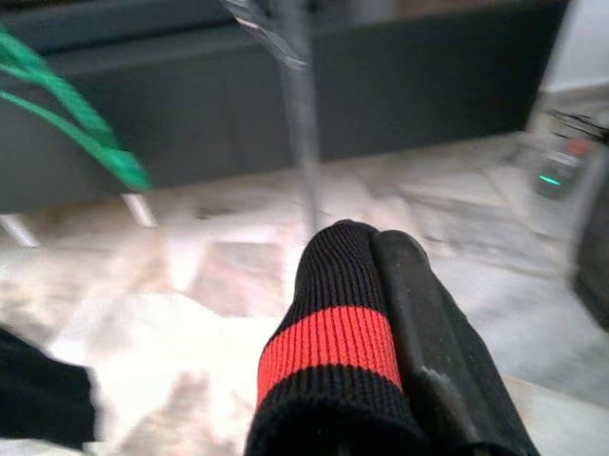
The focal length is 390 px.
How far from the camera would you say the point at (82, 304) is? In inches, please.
Around 43.3 inches
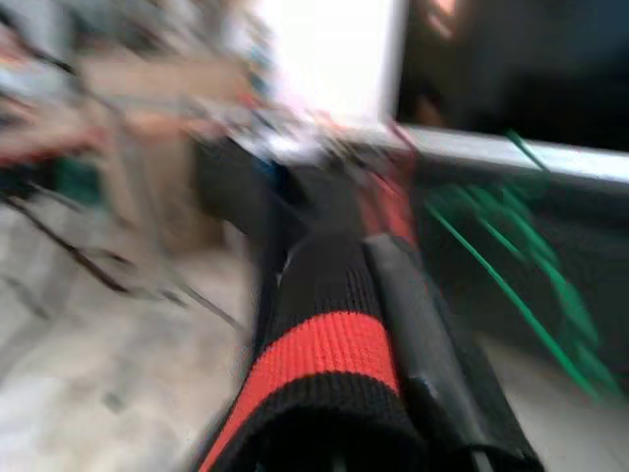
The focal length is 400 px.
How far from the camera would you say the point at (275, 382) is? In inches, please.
Around 2.8 inches
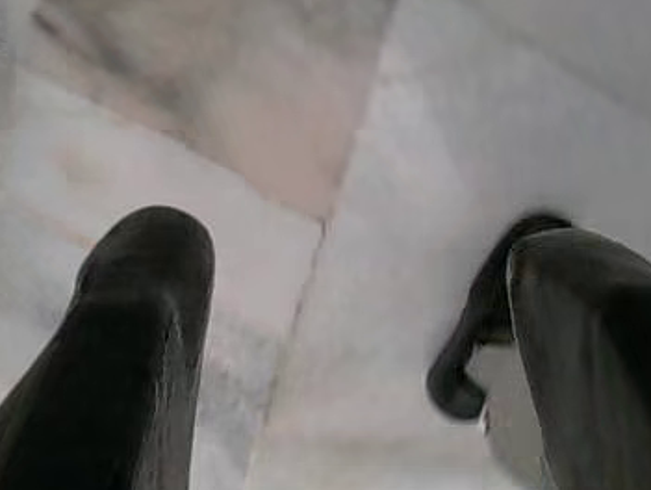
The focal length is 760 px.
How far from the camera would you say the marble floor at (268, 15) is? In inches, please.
Around 25.7 inches
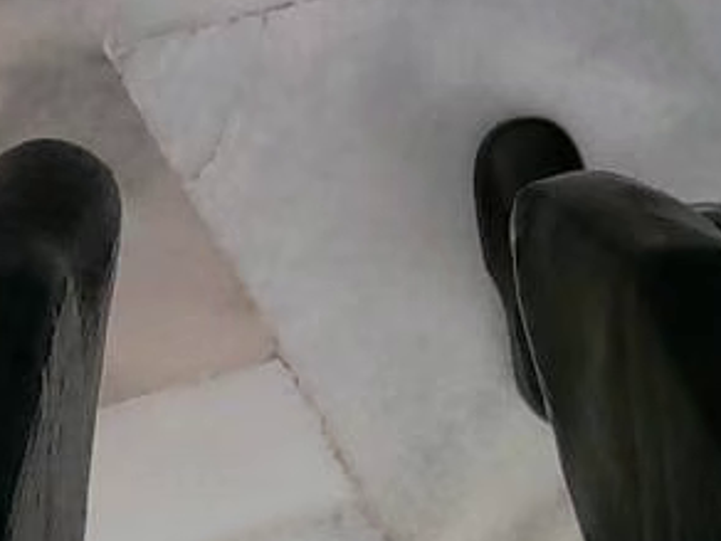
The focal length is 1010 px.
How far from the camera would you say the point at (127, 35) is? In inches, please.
Around 25.1 inches
